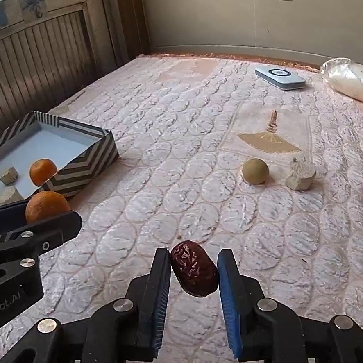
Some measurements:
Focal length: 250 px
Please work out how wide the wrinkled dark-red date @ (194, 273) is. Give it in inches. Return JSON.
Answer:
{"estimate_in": 0.7}
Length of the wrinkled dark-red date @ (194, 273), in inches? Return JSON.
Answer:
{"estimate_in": 1.1}
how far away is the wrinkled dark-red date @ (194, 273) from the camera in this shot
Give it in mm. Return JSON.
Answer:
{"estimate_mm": 107}
